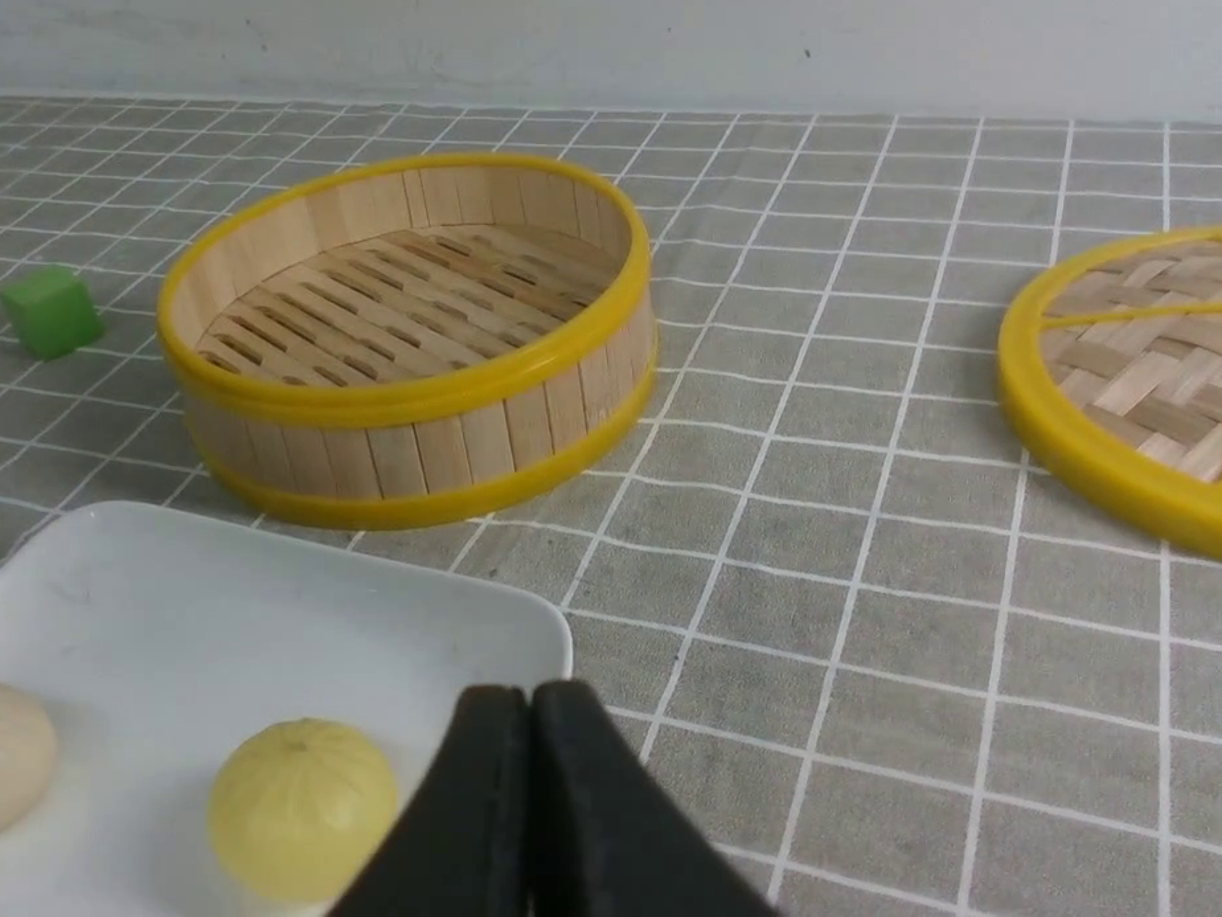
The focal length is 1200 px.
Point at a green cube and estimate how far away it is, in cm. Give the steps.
Location: (52, 310)
Edges: (33, 272), (70, 352)
Apparent span = √((70 - 33)² + (352 - 272)²) = 88 px
Real span ≈ 4.6 cm
Distance from the camera = focal length · real span / apparent span = 1200 · 4.6 / 88 = 62.7 cm
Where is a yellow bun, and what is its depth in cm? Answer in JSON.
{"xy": [302, 803], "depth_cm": 33.6}
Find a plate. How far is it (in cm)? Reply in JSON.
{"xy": [200, 586], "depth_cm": 47.0}
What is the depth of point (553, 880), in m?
0.094
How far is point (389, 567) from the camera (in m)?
0.439
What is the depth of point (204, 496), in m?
0.528
